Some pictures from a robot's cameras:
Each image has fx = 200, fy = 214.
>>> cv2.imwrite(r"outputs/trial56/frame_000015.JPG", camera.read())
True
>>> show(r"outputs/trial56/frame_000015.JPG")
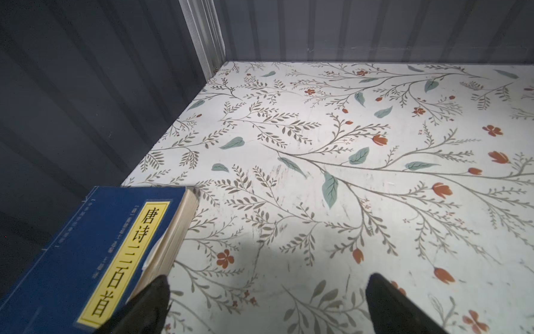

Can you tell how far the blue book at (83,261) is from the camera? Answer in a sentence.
It's roughly 7 in from the lens.
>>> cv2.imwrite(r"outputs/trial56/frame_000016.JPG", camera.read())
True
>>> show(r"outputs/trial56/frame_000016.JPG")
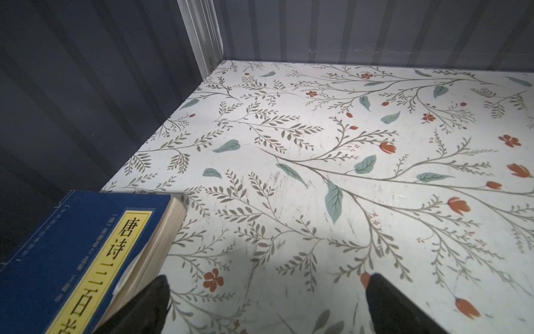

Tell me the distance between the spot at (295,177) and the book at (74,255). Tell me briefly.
Around 7 in.
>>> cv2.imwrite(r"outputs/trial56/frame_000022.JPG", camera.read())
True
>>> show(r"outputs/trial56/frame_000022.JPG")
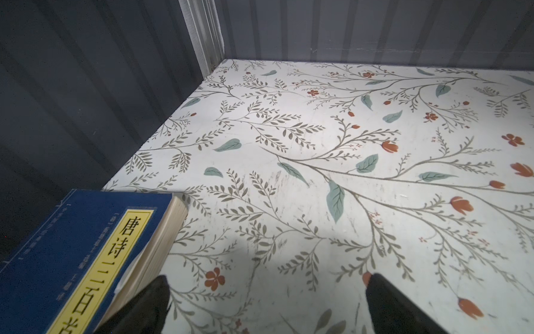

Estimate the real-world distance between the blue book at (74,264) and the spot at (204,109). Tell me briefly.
Roughly 8 in.
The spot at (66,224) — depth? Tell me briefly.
7 in or so.
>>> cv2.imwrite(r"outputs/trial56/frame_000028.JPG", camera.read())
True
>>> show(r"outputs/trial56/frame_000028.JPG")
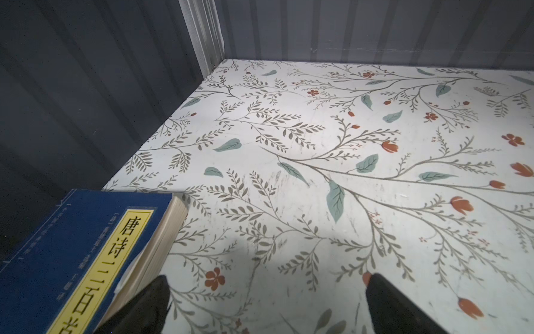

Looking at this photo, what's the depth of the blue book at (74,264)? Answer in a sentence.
Its depth is about 6 in.
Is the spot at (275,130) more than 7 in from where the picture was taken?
Yes
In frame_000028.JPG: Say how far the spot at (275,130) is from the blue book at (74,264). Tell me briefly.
Somewhere around 8 in.
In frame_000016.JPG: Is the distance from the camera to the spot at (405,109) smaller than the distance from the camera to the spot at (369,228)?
No
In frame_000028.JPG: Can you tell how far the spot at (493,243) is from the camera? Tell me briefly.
Depth: 6 in.
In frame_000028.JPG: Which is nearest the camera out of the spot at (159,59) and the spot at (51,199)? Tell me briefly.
Should be the spot at (51,199).
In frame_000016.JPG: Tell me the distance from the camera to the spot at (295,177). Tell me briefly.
8 in from the camera.
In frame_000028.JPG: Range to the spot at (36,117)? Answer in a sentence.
It's roughly 8 in from the lens.
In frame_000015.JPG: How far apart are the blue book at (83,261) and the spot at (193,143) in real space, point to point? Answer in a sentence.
That's roughly 6 in.
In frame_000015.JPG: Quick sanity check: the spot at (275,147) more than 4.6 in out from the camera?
Yes
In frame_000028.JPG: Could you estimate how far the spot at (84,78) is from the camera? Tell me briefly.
Roughly 9 in from the viewpoint.
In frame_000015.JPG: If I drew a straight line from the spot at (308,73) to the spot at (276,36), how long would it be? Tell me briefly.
Roughly 5 in.
